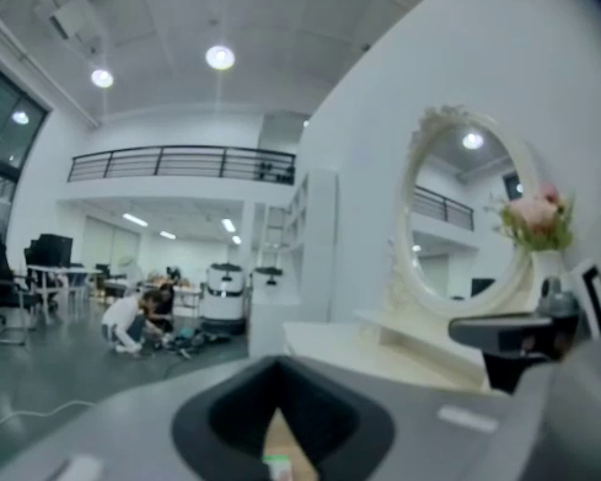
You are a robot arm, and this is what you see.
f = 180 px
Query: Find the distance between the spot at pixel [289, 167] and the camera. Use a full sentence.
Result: The z-distance from the camera to the spot at pixel [289, 167] is 13.3 ft.
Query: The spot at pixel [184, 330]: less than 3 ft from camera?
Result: no
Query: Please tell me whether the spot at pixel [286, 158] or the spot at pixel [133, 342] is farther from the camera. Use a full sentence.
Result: Of the spot at pixel [286, 158] and the spot at pixel [133, 342], the more remote from the camera is the spot at pixel [286, 158].
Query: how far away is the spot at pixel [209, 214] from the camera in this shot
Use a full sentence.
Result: From the viewpoint of this photo, the spot at pixel [209, 214] is 13.9 ft away.
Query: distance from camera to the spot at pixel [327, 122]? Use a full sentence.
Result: The camera sees the spot at pixel [327, 122] at a depth of 6.6 ft.
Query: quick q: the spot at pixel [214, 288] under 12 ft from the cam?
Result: yes
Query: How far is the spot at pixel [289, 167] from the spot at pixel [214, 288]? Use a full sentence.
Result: The distance separating the spot at pixel [289, 167] and the spot at pixel [214, 288] is roughly 9.9 ft.
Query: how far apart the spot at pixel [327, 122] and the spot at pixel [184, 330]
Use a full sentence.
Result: The 3D distance between the spot at pixel [327, 122] and the spot at pixel [184, 330] comes to 10.1 ft.
